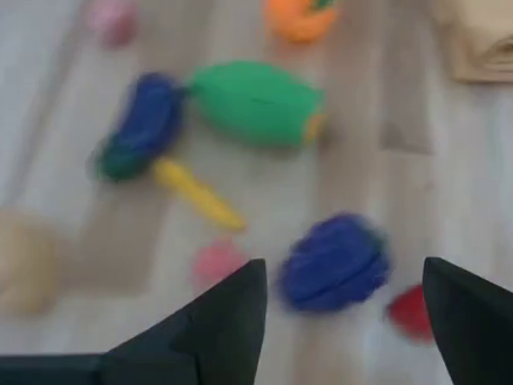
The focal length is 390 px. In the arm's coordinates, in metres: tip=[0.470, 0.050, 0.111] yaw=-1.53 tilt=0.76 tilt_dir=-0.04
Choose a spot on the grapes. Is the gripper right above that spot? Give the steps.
Grapes: at (335, 262)
Going straight down, the gripper lands at: (312, 321)
Error right in the image: about 0.008 m
Error up in the image: about 0.024 m
Image right, in the arm's axes = (cos(yaw), sin(yaw)) = (cos(-1.53), sin(-1.53)) = (0.041, -0.999)
Image up, in the arm's axes = (-sin(yaw), cos(yaw)) = (0.999, 0.041)
Move = error right * image right + error up * image up = 0.008 * (0.041, -0.999) + 0.024 * (0.999, 0.041) = (0.024, -0.007) m
Target = tip + move = (0.470, 0.050) + (0.024, -0.007) = (0.494, 0.043) m
Distance to move = sqrt(0.024^2 + (-0.007)^2) = 0.025 m
Lined up (within 0.02 m)? 0.025 >= 0.02, so no
